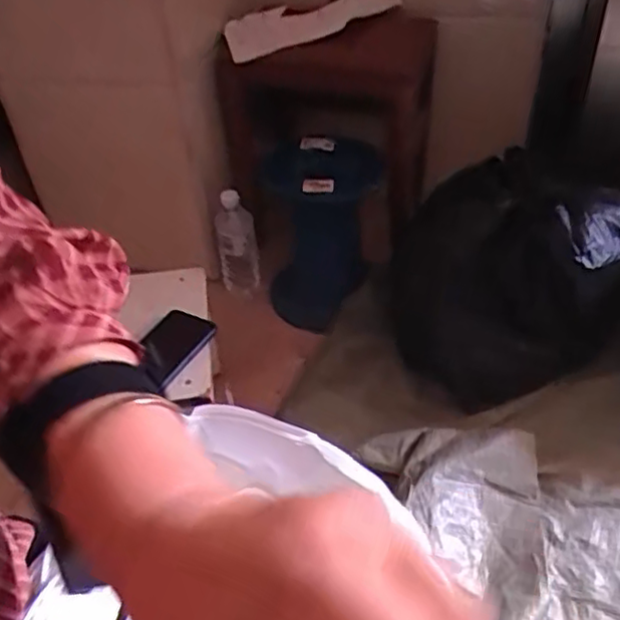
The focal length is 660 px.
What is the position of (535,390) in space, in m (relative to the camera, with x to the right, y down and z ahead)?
(0.348, 0.125, 1.008)

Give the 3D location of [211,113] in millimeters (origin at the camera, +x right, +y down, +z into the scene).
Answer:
(-157, -313, 1049)

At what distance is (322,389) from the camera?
1.111 metres

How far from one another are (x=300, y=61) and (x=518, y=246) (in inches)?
21.02

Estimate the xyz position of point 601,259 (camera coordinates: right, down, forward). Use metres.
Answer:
(0.402, -0.070, 0.901)

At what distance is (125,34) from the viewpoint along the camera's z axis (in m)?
0.935

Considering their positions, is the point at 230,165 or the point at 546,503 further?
the point at 230,165

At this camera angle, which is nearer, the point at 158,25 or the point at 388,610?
the point at 388,610

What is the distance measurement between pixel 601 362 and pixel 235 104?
0.700 meters

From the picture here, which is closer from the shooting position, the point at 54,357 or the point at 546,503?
the point at 54,357

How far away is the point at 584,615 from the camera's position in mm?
799

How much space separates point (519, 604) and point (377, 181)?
63.8cm

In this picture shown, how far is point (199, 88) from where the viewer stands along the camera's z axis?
100.8 cm

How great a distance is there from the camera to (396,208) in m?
1.044

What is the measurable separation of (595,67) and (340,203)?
0.516 metres

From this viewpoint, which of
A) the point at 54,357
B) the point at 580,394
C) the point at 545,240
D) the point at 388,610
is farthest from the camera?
the point at 580,394

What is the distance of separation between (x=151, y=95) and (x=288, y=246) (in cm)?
33.0

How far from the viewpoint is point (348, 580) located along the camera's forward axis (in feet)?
0.603

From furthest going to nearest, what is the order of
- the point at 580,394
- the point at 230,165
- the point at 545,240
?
the point at 230,165, the point at 580,394, the point at 545,240

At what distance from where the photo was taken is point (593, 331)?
3.149ft

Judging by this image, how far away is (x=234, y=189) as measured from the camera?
44.18 inches

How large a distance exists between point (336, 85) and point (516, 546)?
2.568 ft

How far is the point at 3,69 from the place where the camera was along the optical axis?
1.032m
